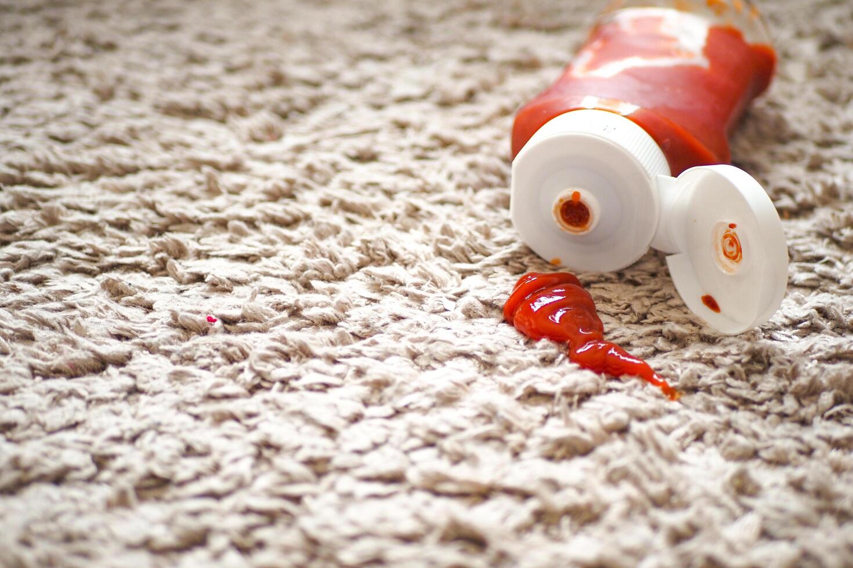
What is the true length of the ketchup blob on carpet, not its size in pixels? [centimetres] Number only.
4.9
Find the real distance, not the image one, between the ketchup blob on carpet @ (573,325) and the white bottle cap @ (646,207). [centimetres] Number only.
3.5
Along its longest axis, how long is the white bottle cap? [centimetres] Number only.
7.4
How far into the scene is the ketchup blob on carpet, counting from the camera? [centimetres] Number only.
24.4
